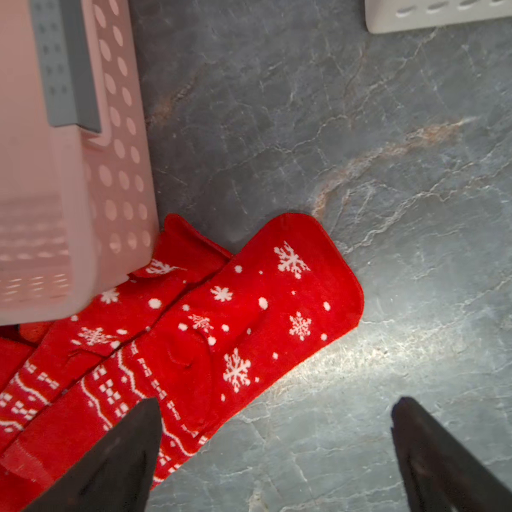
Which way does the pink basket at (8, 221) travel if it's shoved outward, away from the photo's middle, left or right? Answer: left
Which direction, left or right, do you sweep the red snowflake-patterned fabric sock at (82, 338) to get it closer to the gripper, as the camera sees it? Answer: right
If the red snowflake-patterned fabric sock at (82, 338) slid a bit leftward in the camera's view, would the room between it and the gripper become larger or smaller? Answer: larger
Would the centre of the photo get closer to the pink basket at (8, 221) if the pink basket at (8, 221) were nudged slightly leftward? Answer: no
